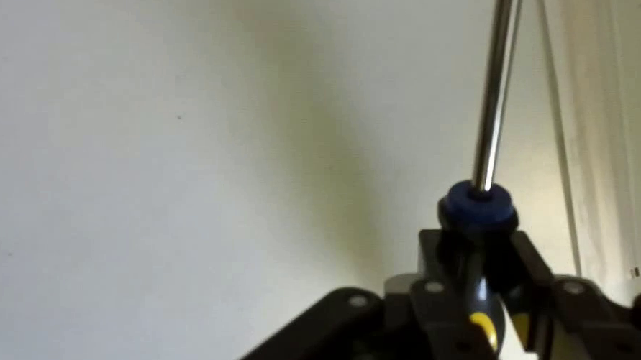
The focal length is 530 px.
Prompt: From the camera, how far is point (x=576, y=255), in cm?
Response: approximately 21.5 cm

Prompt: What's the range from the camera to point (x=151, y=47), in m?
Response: approximately 0.192 m

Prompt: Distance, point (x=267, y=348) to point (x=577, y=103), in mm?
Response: approximately 159 mm

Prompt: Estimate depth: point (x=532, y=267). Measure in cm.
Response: approximately 13.5 cm

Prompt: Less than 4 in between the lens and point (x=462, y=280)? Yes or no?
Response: no

